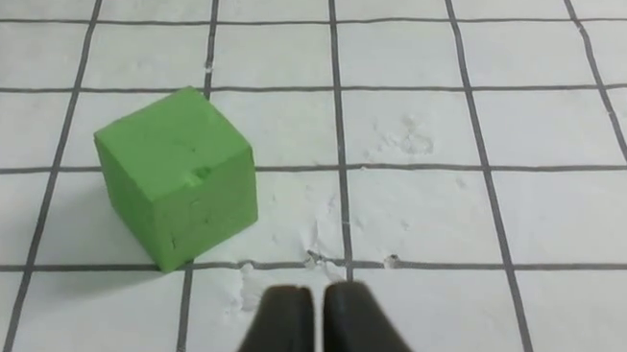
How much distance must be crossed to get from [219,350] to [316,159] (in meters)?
0.079

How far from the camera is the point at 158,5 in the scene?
0.354 metres

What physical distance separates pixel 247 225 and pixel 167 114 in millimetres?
44

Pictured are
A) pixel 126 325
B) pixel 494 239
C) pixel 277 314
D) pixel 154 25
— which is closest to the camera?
pixel 277 314

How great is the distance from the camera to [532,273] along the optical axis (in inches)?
10.41

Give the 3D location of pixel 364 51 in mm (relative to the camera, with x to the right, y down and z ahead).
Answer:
(20, -48, 335)

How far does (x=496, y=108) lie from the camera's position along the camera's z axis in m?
0.313

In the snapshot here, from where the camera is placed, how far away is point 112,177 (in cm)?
25.6

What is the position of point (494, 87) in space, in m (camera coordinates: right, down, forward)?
(0.066, -0.033, 0.321)

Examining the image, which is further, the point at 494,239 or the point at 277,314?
the point at 494,239

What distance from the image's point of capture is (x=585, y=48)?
0.337 metres

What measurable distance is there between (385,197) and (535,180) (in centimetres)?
5.0

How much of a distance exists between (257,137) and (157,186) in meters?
0.070

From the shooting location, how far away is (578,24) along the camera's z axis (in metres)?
0.347

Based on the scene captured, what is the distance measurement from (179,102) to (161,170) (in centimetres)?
2.7

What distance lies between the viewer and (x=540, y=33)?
0.343 m

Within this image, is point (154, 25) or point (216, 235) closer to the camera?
point (216, 235)

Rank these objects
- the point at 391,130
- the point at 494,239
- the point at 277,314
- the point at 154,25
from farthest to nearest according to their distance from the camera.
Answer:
the point at 154,25 > the point at 391,130 > the point at 494,239 > the point at 277,314

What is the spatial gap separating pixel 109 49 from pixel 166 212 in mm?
117

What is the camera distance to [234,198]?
258 mm

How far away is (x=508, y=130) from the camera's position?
0.306m

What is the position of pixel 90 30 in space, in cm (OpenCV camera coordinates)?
(-8.9, -5.8, 34.2)

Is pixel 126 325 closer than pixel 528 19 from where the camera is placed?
Yes
